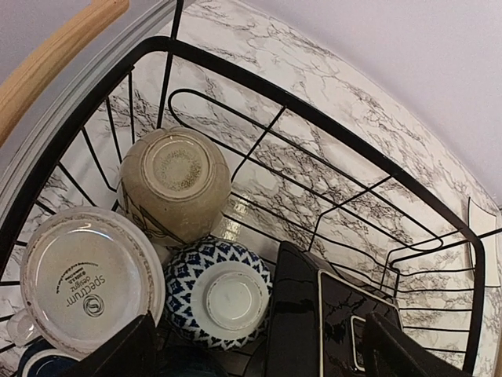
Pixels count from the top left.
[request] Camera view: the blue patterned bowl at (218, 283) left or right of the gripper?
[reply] left
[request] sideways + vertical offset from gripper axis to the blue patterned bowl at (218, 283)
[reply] left 31 mm; down 61 mm
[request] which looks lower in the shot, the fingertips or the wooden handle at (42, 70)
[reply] the fingertips
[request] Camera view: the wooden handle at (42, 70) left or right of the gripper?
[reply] left
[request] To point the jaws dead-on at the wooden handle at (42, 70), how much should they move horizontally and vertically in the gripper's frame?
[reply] left 96 mm; up 103 mm
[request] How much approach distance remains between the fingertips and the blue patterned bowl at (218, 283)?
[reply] 92 mm
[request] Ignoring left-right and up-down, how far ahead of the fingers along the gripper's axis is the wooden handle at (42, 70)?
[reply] 35 mm
